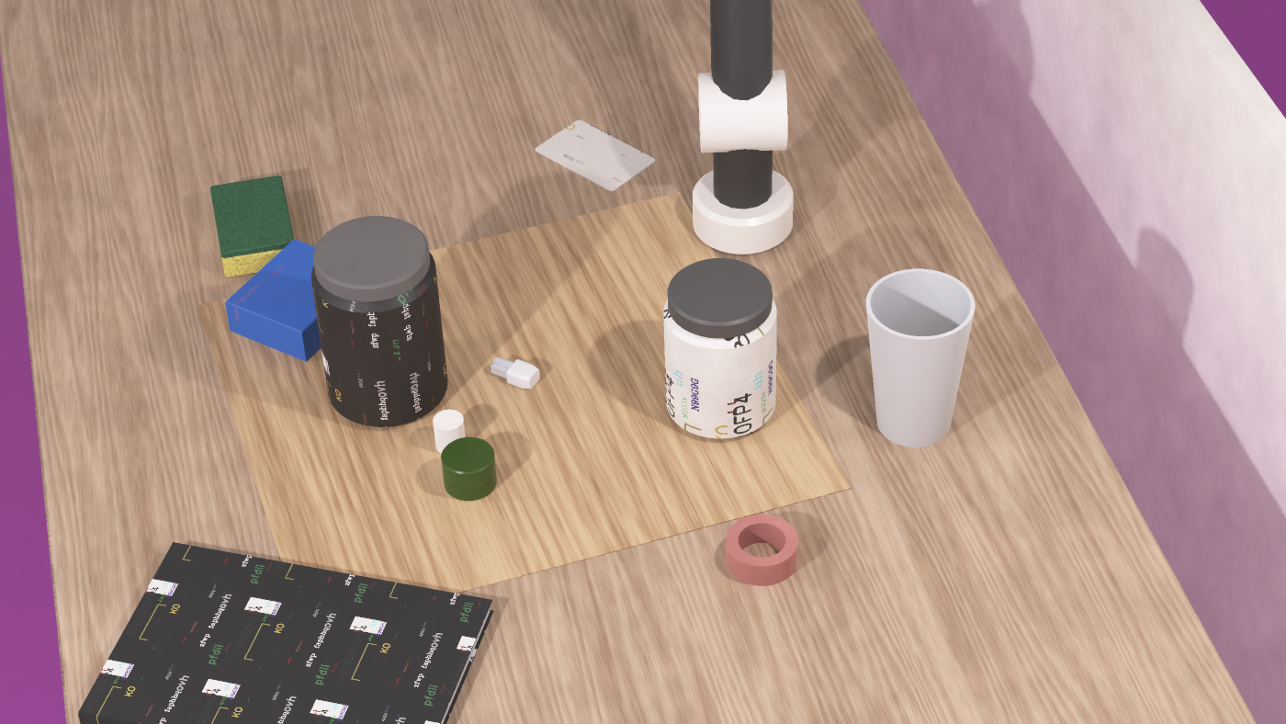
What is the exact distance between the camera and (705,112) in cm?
191.0

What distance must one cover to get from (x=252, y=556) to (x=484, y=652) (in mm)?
187

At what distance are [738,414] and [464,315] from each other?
9.84 inches

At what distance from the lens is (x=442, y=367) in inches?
72.86

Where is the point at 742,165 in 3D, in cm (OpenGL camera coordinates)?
(7.5, 14.7, -194.5)

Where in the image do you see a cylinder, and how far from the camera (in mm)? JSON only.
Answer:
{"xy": [468, 469], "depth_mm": 1778}

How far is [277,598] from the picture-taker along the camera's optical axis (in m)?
1.715

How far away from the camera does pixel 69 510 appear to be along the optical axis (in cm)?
180.0

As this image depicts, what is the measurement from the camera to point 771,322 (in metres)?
1.786

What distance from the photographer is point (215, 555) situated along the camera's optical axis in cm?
174.7

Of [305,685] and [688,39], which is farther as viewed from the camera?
[688,39]

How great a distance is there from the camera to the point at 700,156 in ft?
6.829

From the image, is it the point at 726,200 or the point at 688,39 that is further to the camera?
the point at 688,39

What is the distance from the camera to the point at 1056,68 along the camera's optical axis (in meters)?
2.189

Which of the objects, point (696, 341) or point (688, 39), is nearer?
point (696, 341)

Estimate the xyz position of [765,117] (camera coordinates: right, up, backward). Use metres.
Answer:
(0.091, 0.181, -1.910)

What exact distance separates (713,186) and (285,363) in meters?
0.356

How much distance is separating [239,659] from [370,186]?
0.512 m
